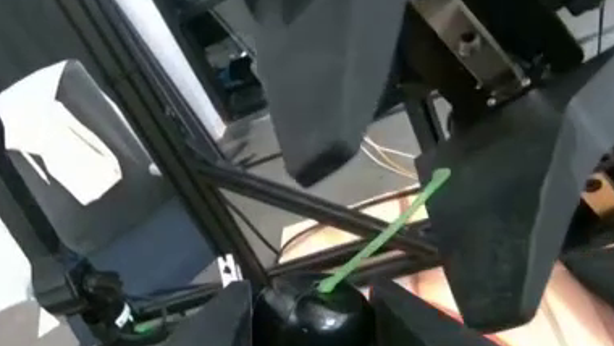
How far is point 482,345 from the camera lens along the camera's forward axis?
2.95 inches

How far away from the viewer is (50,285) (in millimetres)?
664

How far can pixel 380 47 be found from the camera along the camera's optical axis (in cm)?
8.1

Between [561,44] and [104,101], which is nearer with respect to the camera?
[561,44]

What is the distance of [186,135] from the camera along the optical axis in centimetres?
57.2

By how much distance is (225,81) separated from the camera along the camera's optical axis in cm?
396.9

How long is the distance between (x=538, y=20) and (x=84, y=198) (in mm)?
1784

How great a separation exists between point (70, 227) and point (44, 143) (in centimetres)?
29.3

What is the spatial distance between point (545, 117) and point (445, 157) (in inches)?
1.19

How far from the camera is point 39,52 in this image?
2.951 m

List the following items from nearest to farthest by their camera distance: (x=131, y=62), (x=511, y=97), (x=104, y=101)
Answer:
(x=511, y=97) → (x=131, y=62) → (x=104, y=101)

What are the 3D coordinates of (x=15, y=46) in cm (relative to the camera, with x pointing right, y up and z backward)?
(-163.4, 71.1, -285.6)

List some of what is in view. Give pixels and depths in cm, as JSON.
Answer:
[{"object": "small dark round fruit", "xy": [309, 332], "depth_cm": 9.3}]

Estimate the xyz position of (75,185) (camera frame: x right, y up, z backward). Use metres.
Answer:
(-0.778, -0.040, -1.699)

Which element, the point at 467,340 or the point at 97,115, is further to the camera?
the point at 97,115

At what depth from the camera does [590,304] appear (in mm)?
502

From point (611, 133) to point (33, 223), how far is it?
2.189 feet

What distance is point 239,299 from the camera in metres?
0.092
